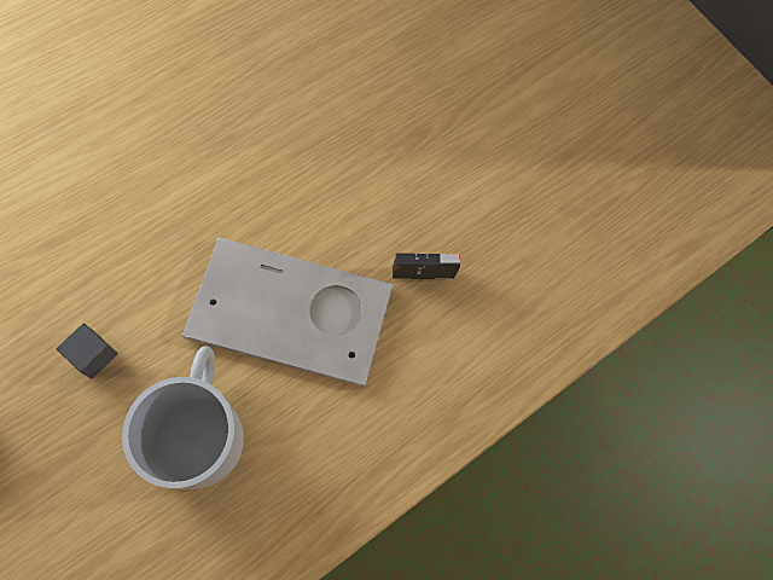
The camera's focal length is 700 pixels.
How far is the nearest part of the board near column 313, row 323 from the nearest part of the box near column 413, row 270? 1.0 cm
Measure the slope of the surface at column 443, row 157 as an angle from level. 0°
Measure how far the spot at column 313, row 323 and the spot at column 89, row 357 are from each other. 19.7 cm
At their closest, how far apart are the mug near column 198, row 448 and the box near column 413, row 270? 18.0 cm
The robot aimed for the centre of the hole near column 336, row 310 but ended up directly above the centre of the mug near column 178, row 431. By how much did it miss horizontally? 17.0 cm
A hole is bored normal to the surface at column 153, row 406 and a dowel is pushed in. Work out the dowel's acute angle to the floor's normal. 89°
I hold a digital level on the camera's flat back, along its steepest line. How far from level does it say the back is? 18°
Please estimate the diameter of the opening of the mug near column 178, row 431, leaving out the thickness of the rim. 7.7 cm
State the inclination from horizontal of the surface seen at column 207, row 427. 0°
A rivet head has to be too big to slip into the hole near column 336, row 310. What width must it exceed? 4.9 cm
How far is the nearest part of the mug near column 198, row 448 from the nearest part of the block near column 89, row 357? 6.7 cm
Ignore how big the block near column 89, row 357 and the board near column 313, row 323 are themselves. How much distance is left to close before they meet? 6.0 cm
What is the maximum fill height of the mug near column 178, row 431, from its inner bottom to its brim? 7.2 cm
